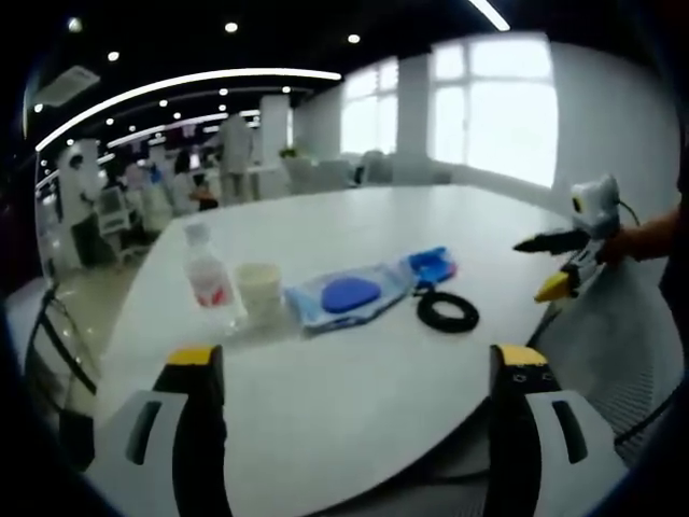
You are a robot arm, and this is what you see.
[request] Which is at less depth: the blue packet located at (433, 262) or the spot at (370, 326)? Reply in plain English.
[reply] Of the blue packet located at (433, 262) and the spot at (370, 326), the lower depth value goes to the spot at (370, 326).
[request] Less than 9 inches between the lens and the paper cup located at (259, 291)?
[reply] No
[request] Compared with the spot at (224, 156), is the white table located at (355, 377) farther from the camera?
[reply] No
